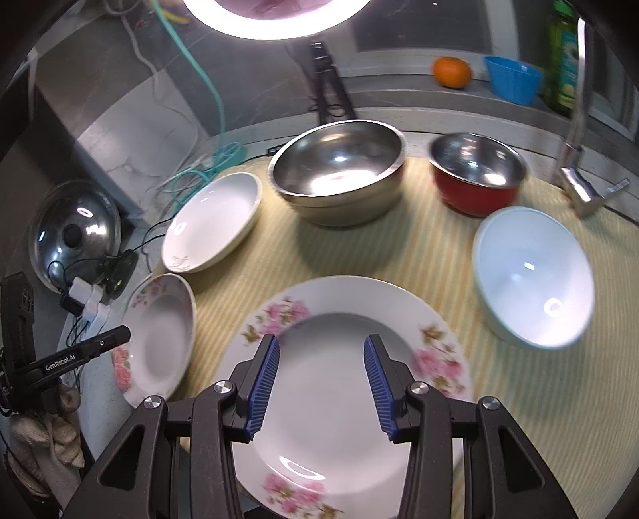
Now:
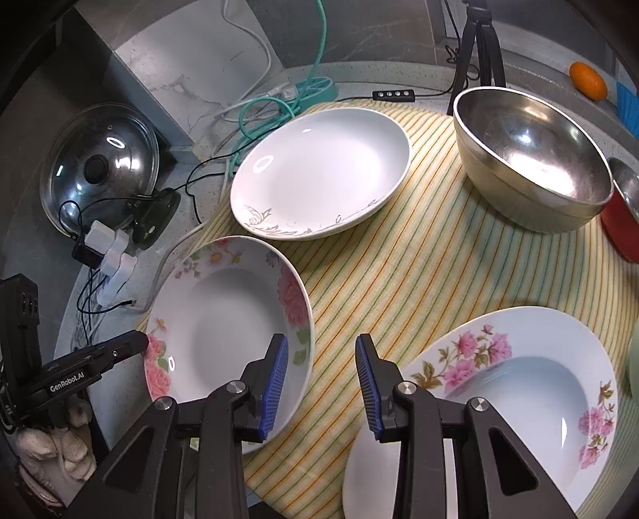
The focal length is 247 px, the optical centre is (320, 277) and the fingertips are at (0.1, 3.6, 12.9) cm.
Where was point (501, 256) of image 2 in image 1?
[321, 252]
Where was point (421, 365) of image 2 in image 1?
[247, 327]
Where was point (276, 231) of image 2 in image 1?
[187, 268]
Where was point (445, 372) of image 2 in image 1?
[262, 330]
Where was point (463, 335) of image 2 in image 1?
[271, 305]
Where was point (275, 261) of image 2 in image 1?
[181, 285]
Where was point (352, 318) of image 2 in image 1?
[226, 313]
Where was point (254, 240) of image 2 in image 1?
[172, 275]
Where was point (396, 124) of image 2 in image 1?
[255, 180]
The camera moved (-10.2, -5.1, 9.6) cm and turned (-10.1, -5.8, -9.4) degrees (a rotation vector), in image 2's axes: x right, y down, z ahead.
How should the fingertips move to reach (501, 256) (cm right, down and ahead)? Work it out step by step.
Match in image 1: (321, 252)
Lens distortion: too large to triangulate
Estimated depth ≈ 14.7 cm
Right of the camera ≈ 13.4 cm
Down from the camera ≈ -1.6 cm
From the fingertips = (right, down, depth) − fingertips = (13.4, -1.6, 14.7) − (0.1, 3.6, 12.9) = (13.3, -5.2, 1.8) cm
Is that point where the fingertips would close? no
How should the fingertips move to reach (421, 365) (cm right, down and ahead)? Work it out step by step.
Match in image 1: (247, 327)
Lens distortion: too large to triangulate
Estimated depth ≈ 12.1 cm
Right of the camera ≈ 5.5 cm
Down from the camera ≈ 4.8 cm
From the fingertips = (right, down, depth) − fingertips = (5.5, 4.8, 12.1) − (0.1, 3.6, 12.9) = (5.4, 1.2, -0.8) cm
Is that point where the fingertips would close? no
